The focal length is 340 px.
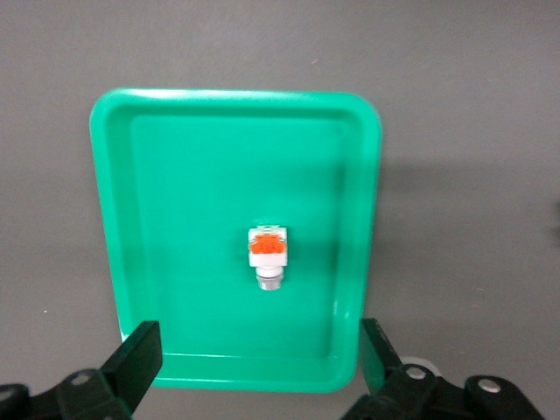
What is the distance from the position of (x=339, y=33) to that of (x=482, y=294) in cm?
31.7

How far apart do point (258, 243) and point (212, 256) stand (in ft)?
0.220

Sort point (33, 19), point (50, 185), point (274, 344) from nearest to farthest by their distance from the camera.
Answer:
point (33, 19) < point (50, 185) < point (274, 344)

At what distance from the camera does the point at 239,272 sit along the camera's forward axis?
376 millimetres

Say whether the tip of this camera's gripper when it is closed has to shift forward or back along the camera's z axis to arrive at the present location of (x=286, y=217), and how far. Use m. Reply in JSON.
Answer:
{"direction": "forward", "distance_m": 0.191}

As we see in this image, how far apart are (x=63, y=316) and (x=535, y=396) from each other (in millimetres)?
588

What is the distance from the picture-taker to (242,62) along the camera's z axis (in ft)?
1.019

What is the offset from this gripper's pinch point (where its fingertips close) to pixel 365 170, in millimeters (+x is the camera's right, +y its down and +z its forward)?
(86, -102, 147)

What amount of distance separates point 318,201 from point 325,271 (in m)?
0.080

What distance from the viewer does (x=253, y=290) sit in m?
0.383

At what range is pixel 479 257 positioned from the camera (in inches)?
14.42

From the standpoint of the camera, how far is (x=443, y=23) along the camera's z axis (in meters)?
0.297

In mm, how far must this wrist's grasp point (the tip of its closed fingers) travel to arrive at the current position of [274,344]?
259

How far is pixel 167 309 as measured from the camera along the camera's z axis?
0.393 meters

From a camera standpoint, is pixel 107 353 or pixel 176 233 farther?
pixel 107 353

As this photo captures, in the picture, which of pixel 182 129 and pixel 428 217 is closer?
pixel 182 129

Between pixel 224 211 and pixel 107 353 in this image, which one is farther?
pixel 107 353

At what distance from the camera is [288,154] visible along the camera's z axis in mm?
335

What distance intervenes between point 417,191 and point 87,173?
1.112 feet

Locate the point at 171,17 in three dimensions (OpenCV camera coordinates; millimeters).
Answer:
(-100, -175, 300)

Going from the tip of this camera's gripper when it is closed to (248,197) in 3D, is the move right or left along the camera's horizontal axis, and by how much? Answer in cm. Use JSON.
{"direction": "left", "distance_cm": 2.4}

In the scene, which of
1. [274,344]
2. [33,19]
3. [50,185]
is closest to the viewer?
[33,19]

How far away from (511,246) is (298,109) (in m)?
0.271

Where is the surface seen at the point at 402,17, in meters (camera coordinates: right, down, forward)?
(0.106, -0.173, 0.296)

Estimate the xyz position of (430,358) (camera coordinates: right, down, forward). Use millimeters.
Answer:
(180, 175, 408)

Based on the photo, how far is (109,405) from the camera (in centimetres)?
8.6

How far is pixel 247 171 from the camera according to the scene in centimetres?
34.1
